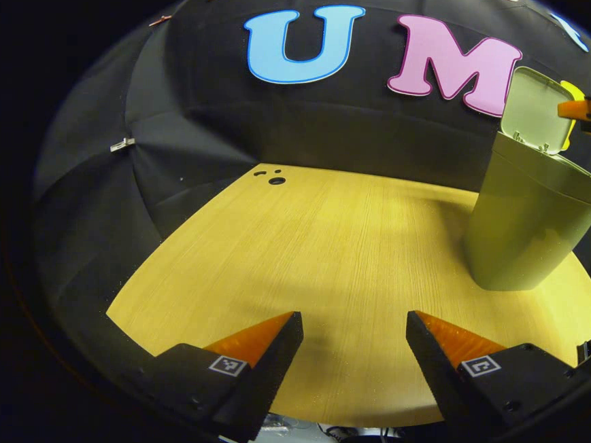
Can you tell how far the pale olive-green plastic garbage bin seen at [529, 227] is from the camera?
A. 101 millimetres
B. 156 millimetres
B
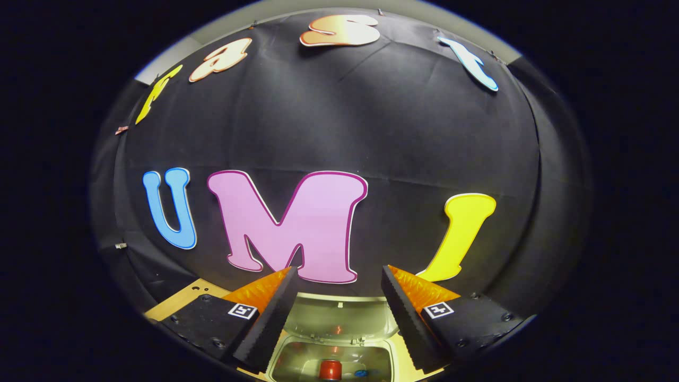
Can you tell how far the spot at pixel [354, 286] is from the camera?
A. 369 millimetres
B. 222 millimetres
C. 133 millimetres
A
